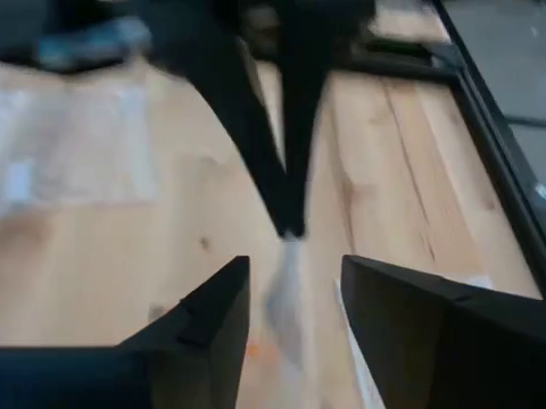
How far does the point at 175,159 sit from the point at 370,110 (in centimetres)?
25.1

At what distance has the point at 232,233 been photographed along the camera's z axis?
0.335 metres

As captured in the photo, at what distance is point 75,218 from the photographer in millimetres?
316

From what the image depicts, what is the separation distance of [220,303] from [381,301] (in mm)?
39

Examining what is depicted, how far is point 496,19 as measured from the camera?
229.4 cm

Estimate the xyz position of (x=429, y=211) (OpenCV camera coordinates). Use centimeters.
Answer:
(16.3, 0.8, 39.0)

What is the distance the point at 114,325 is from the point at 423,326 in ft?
0.850

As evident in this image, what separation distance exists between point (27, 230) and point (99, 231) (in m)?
0.058

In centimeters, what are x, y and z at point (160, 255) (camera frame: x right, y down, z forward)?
(-9.6, 4.3, 31.1)

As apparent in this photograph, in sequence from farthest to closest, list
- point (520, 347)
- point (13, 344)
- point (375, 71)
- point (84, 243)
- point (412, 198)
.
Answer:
1. point (375, 71)
2. point (412, 198)
3. point (84, 243)
4. point (13, 344)
5. point (520, 347)

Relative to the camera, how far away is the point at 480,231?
38.8cm

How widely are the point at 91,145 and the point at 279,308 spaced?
0.243 meters

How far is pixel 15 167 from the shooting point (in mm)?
333

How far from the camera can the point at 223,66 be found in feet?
0.370

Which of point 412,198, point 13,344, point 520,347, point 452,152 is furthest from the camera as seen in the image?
point 452,152

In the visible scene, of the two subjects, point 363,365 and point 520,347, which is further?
point 363,365

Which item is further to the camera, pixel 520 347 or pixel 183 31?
pixel 183 31

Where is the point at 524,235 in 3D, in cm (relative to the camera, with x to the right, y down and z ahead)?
(25.9, 3.2, 38.5)

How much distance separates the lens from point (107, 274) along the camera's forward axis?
294mm

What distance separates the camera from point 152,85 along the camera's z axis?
0.426 m

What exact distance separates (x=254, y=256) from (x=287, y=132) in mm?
216

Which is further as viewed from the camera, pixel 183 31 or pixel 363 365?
pixel 363 365

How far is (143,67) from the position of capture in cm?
44.1
